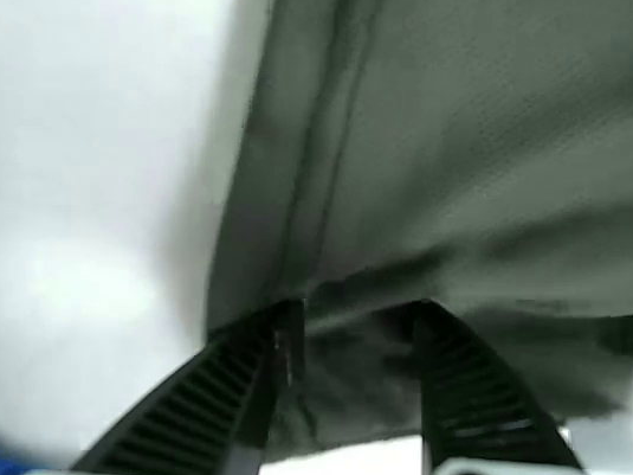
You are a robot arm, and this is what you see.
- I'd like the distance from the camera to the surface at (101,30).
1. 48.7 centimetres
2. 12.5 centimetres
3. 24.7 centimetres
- 2
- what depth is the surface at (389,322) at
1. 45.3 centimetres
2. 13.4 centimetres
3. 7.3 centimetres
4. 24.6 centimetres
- 2
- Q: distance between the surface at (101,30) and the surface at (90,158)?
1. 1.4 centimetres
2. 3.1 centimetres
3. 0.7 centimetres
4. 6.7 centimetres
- 2
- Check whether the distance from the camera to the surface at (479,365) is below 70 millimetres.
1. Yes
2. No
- 2
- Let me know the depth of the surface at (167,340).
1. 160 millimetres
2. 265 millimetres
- 1
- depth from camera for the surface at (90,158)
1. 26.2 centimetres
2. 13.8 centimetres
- 2
